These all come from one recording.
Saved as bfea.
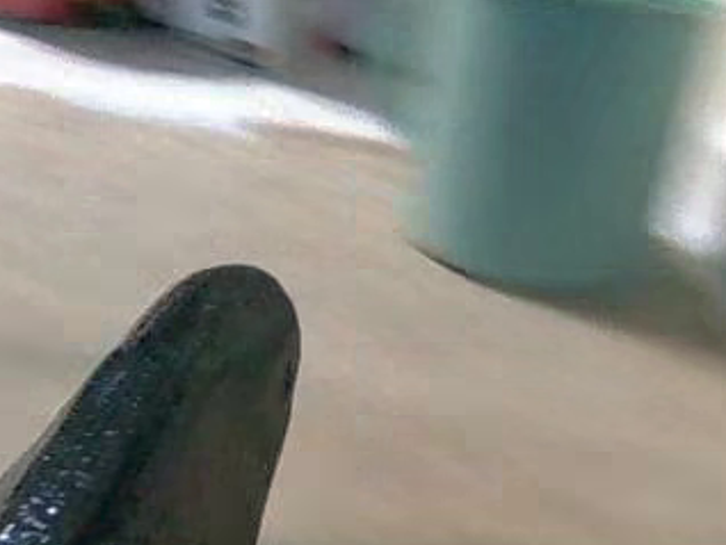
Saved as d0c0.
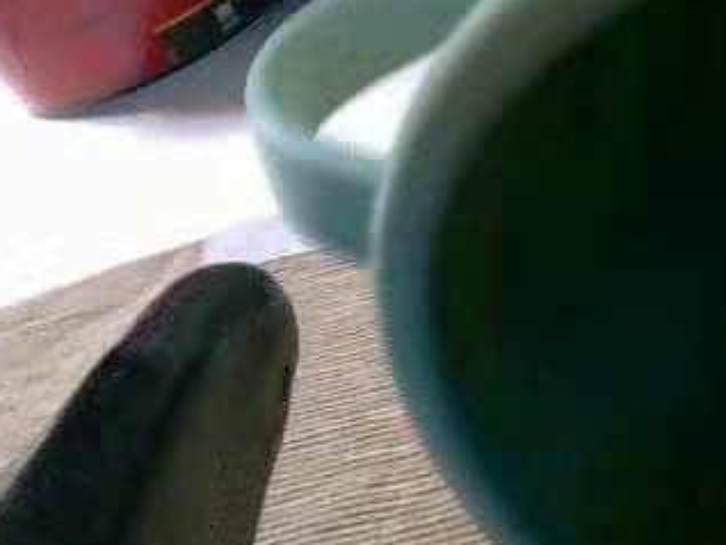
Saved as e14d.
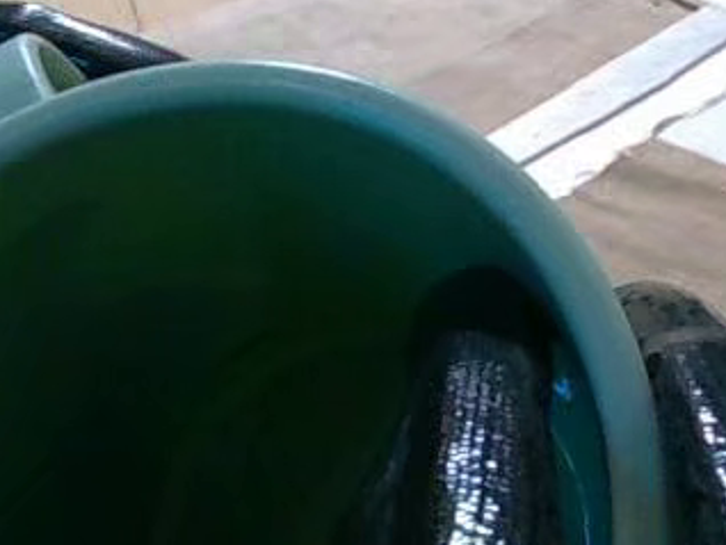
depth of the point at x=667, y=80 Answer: 29.7 centimetres.
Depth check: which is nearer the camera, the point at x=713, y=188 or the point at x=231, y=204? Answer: The point at x=231, y=204.
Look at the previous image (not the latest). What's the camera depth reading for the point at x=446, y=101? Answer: 5.5 centimetres.
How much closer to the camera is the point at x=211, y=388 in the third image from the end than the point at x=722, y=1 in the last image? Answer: 26.5 centimetres.
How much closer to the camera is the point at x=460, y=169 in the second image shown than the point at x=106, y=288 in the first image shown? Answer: 15.8 centimetres.
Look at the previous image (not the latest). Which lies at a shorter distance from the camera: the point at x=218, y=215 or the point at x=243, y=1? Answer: The point at x=218, y=215.
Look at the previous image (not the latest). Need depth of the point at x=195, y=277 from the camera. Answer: 9.4 centimetres.
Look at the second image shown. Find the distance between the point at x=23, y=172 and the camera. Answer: 29.6 centimetres.
